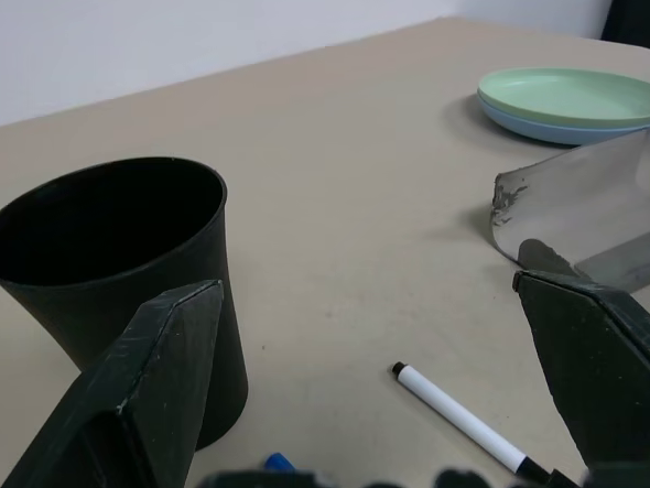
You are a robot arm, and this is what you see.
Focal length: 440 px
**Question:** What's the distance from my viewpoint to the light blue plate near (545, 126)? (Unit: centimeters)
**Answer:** 38.3 cm

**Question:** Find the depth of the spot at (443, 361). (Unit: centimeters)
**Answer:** 22.2 cm

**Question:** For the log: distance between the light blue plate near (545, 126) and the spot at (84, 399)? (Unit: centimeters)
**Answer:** 41.6 cm

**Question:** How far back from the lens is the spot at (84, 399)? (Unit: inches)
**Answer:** 2.3 in

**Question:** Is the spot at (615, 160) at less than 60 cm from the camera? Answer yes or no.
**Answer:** yes

